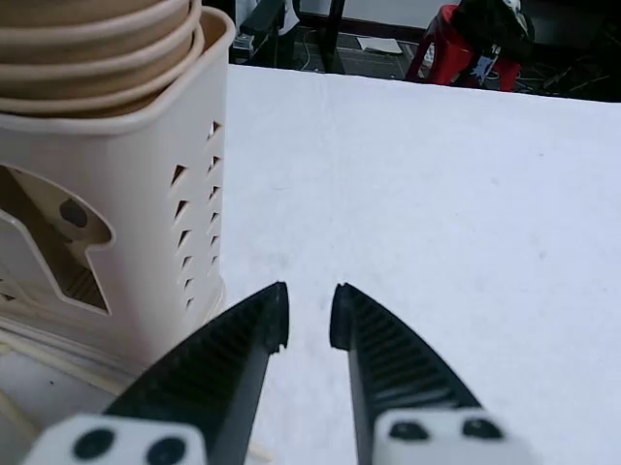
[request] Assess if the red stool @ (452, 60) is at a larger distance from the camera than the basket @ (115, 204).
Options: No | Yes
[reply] Yes
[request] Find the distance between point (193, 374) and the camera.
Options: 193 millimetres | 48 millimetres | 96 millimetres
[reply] 96 millimetres
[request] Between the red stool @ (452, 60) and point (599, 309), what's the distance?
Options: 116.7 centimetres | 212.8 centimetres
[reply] 116.7 centimetres
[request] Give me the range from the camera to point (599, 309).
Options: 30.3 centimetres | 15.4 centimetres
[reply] 30.3 centimetres
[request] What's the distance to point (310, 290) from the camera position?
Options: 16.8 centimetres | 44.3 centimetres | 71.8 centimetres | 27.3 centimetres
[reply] 27.3 centimetres
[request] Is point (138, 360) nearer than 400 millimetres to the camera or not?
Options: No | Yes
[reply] Yes
